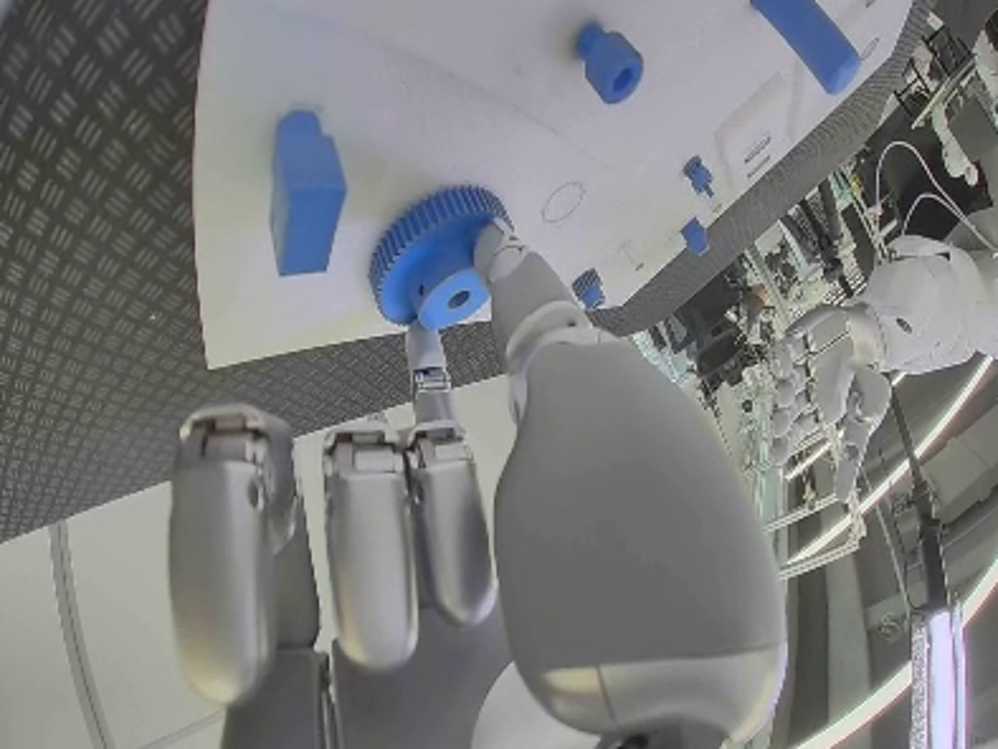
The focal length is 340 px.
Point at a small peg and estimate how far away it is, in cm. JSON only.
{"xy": [606, 61], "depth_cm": 6.6}
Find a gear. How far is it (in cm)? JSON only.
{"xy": [436, 254], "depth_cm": 11.8}
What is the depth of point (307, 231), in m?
0.064
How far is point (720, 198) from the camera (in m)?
0.259
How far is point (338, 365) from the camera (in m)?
0.176
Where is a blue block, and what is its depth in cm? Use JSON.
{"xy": [305, 188], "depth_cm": 5.6}
